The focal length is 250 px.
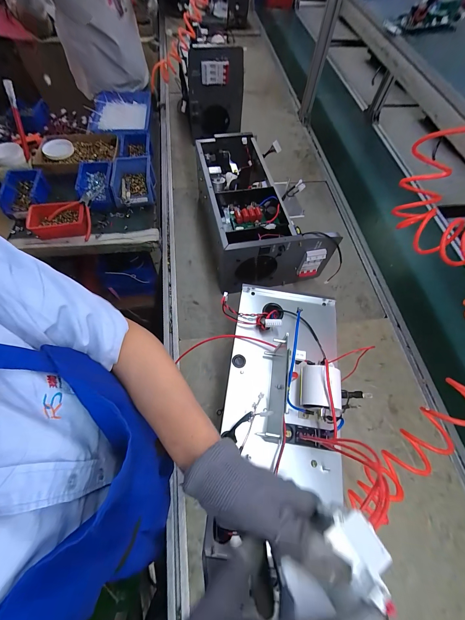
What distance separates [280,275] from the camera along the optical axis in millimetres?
707

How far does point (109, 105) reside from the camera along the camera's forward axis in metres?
1.025

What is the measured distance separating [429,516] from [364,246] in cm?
74.0

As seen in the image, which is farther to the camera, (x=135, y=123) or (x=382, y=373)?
(x=135, y=123)

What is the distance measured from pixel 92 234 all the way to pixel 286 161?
2.556 ft

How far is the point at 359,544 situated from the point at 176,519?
1.444 ft

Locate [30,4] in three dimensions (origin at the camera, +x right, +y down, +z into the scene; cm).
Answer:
(-59.2, -89.6, 73.8)

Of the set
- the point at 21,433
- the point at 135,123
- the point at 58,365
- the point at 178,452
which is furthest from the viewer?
the point at 135,123

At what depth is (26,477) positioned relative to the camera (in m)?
0.180

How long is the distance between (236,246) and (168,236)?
36.2 centimetres

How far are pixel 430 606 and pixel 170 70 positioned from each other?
1.781 meters

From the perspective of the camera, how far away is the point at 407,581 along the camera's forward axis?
473 millimetres

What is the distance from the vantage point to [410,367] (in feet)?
2.200

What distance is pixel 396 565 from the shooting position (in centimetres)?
47.7

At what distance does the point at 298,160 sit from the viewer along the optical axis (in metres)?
1.023

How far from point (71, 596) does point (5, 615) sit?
61 mm

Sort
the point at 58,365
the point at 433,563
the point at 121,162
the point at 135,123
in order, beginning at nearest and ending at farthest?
the point at 58,365, the point at 433,563, the point at 121,162, the point at 135,123

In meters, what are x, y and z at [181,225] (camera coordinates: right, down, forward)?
(-0.179, -0.295, 0.874)

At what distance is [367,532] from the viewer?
0.655ft

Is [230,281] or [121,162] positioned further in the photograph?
[121,162]

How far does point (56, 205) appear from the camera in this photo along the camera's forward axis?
76.9cm

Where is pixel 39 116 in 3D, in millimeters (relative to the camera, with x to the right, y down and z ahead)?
(-781, -782, 1015)

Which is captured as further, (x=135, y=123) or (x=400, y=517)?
(x=135, y=123)
